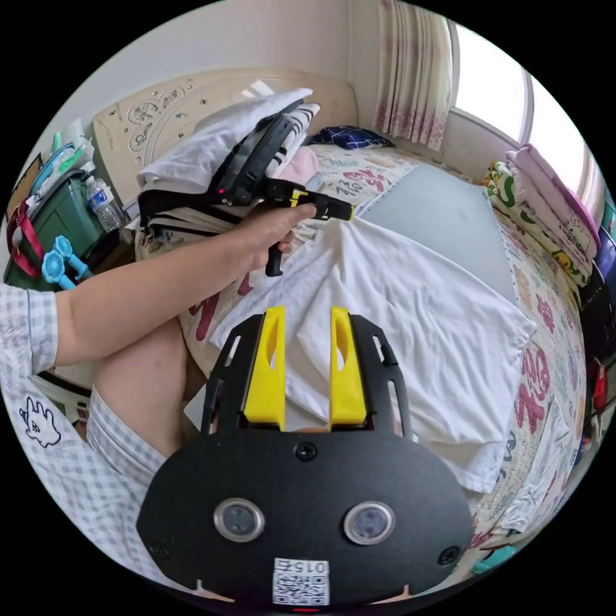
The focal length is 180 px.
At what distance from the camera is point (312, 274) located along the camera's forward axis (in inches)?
12.24

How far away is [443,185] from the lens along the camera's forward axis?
2.081 feet

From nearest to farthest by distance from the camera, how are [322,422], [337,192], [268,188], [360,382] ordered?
[360,382]
[268,188]
[322,422]
[337,192]

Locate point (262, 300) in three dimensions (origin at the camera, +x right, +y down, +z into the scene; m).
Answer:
(-0.077, -0.022, 0.295)

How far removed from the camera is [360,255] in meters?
0.325

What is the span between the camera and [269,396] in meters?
0.066

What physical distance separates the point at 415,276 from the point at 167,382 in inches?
18.60

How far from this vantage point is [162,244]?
381mm

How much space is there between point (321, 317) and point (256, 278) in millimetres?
156

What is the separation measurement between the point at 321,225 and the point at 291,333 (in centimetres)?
30.7

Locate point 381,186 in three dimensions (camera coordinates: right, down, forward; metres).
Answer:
(0.278, -0.485, 0.561)

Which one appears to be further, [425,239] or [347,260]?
[425,239]

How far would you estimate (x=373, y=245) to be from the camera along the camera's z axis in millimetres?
337

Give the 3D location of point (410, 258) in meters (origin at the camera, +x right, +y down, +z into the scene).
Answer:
(0.204, -0.109, 0.320)

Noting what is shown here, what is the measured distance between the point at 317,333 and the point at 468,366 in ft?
0.829

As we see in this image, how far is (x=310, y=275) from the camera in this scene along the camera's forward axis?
0.311 m

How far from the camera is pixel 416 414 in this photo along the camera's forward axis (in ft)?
0.628

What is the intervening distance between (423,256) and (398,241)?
0.201ft

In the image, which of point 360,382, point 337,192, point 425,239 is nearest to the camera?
point 360,382

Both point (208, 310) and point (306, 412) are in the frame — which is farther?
point (208, 310)

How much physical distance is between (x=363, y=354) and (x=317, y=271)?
0.822 ft

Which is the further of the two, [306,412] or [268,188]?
[306,412]

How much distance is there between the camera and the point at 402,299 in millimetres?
278
